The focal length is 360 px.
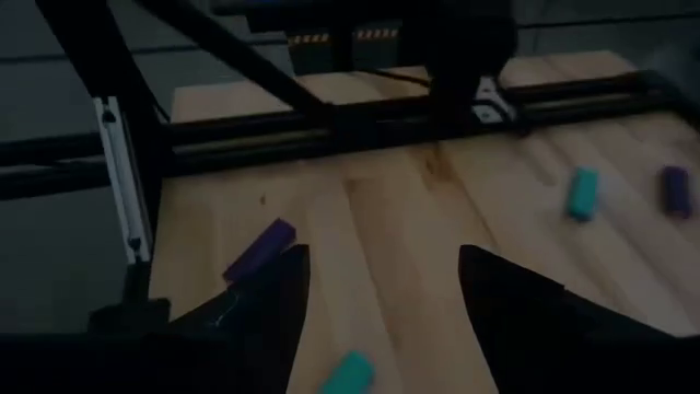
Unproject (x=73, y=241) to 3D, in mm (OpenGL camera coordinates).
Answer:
(-270, -41, -340)

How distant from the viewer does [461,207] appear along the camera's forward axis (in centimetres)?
38.7

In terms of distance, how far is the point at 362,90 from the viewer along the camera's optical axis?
1.713 ft

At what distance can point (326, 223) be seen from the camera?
0.366 m

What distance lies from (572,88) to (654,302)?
334 millimetres

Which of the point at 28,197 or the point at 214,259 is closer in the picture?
the point at 214,259

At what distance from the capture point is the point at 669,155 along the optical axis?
18.06 inches

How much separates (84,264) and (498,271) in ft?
1.220

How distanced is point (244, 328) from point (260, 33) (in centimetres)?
64.3

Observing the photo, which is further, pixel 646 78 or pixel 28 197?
pixel 646 78

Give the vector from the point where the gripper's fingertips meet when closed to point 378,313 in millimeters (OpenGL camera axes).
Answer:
(11, -80, -196)

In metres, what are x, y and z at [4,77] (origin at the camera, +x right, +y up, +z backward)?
(-1.960, 0.683, -1.987)

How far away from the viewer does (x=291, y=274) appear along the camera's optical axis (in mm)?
85

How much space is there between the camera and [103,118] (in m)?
0.317

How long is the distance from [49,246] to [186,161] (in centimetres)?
14.9

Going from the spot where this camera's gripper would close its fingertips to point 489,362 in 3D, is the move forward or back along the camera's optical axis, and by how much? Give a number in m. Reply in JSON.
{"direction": "back", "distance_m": 0.020}

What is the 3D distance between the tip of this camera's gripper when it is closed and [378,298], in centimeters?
21.7

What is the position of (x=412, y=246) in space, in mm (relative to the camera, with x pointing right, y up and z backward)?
(59, -47, -352)

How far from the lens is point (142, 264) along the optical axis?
326mm

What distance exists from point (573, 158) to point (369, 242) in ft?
0.972

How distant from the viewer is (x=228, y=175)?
0.405 metres

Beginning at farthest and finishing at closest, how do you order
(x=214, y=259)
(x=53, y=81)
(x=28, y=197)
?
(x=53, y=81)
(x=28, y=197)
(x=214, y=259)

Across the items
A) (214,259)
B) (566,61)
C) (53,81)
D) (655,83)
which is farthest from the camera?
(53,81)

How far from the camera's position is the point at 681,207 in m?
0.386

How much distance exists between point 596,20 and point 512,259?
11.306 feet

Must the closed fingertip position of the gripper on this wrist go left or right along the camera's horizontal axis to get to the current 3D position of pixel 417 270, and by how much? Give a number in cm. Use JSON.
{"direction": "right", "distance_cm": 4.9}

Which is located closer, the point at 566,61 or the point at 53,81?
the point at 566,61
